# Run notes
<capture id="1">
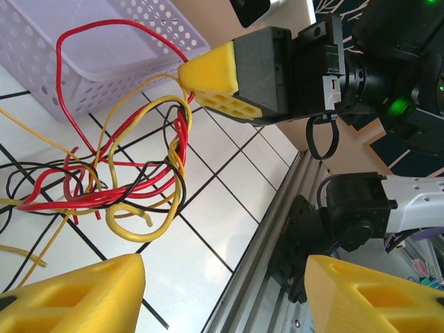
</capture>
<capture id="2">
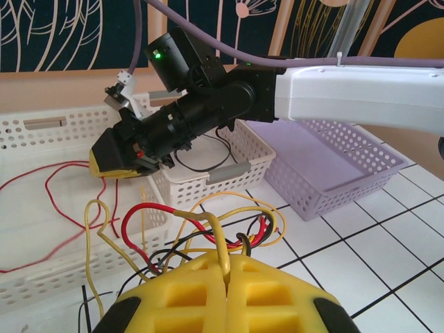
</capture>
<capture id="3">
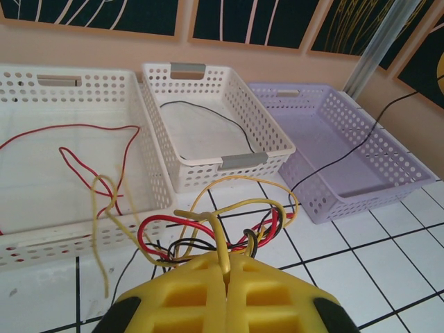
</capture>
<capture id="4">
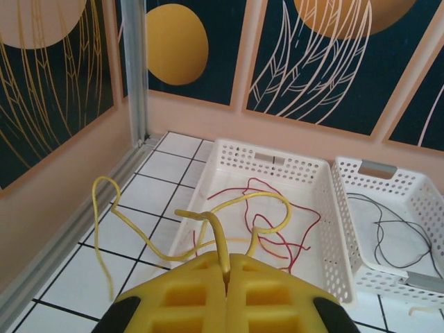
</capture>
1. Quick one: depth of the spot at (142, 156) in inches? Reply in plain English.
The depth is 26.4 inches.
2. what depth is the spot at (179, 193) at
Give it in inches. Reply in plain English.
It's about 22.9 inches away.
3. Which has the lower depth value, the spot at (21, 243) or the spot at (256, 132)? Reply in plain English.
The spot at (21, 243), I think.
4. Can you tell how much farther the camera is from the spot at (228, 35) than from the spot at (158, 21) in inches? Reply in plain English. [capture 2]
Just about 3.8 inches.
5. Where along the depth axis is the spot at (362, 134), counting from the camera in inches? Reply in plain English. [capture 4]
The camera is 26.0 inches from the spot at (362, 134).
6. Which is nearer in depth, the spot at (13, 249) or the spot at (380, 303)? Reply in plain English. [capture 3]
The spot at (13, 249) is closer to the camera.
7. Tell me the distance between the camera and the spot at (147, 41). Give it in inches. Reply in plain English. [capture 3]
About 23.4 inches.
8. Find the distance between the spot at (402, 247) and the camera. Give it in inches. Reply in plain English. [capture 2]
Maybe 18.7 inches.
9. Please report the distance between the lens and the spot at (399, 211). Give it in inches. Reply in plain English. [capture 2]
I'd say 21.6 inches.
